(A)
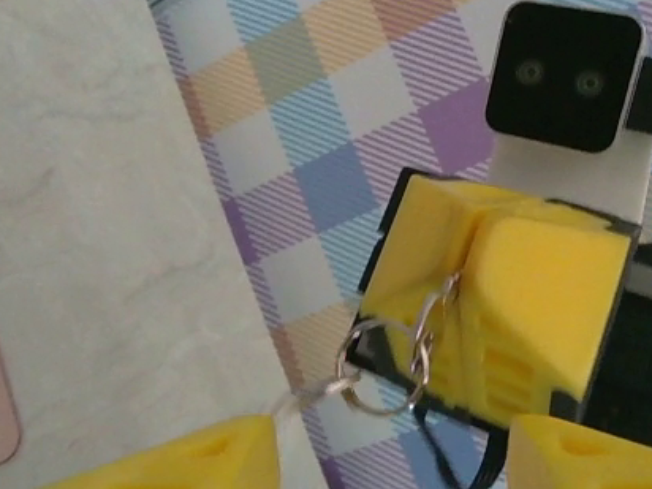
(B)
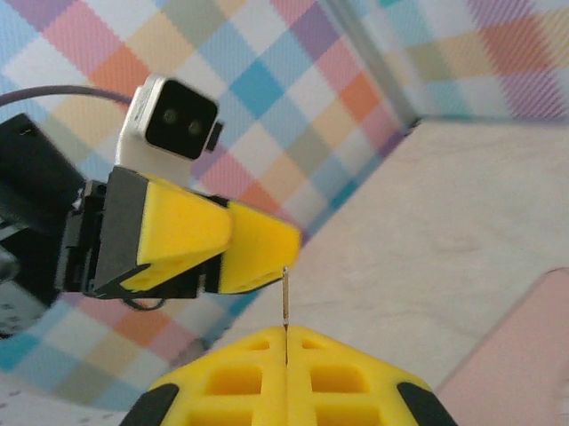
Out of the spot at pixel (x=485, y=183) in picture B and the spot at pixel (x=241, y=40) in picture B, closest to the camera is the spot at pixel (x=485, y=183) in picture B.
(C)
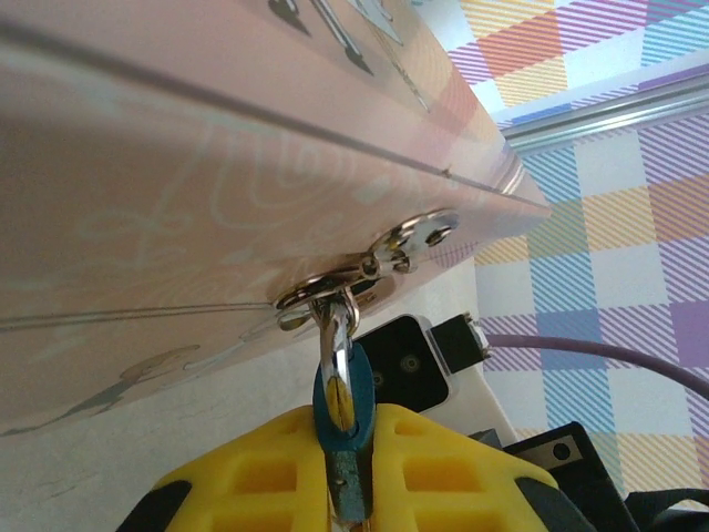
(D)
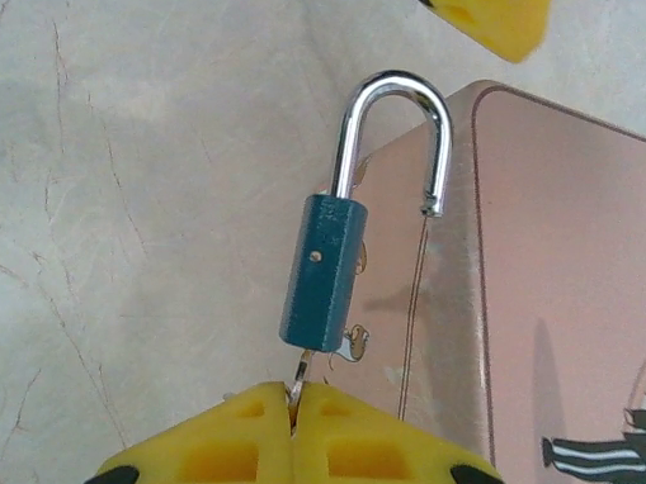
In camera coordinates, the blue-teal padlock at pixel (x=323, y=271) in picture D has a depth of 7.9 cm.
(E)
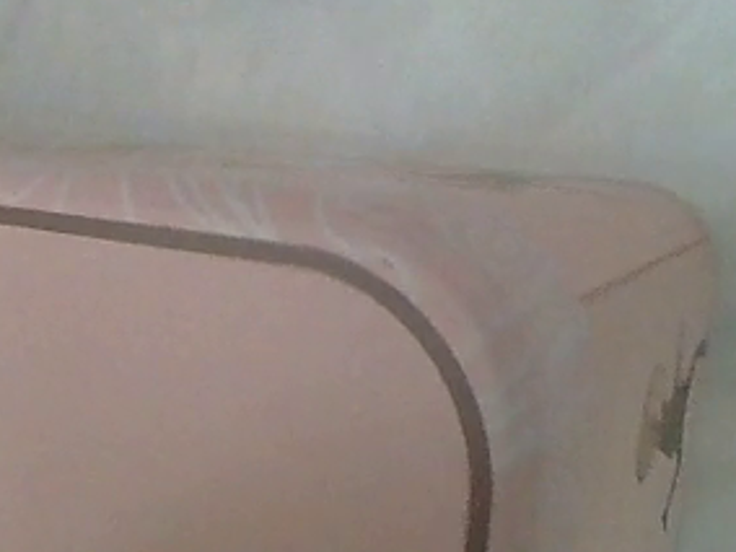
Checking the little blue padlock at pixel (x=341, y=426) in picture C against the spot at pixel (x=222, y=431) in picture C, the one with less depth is the little blue padlock at pixel (x=341, y=426) in picture C.
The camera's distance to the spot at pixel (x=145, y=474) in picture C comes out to 17.2 cm.
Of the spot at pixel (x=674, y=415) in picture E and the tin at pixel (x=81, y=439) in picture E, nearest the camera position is the tin at pixel (x=81, y=439) in picture E.
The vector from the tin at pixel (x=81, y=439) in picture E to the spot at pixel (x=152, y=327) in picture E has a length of 1.2 cm.
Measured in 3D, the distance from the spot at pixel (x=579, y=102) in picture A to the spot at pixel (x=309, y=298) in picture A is 62.9 cm.
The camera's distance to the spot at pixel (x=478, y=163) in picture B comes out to 58.6 cm.
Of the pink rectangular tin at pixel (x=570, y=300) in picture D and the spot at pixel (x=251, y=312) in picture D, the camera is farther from the spot at pixel (x=251, y=312) in picture D.
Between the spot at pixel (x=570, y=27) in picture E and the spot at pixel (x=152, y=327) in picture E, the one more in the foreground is the spot at pixel (x=152, y=327) in picture E.
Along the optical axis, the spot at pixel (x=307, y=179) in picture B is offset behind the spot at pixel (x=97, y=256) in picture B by 63.0 cm.
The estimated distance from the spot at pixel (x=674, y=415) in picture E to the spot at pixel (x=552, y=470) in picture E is 6.1 cm.
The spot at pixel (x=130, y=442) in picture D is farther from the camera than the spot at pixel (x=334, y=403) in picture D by 6.9 cm.
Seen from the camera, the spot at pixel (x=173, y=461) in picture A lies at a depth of 7.9 cm.
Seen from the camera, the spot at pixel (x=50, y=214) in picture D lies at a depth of 15.2 cm.
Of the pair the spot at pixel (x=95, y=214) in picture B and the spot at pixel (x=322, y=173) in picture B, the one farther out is the spot at pixel (x=322, y=173) in picture B.
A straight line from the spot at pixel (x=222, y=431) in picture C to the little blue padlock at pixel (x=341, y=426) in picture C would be 15.6 cm long.
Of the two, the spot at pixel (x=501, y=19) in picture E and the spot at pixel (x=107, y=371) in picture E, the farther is the spot at pixel (x=501, y=19) in picture E.
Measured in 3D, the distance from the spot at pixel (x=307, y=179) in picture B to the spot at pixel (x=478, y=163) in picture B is 34.9 cm.
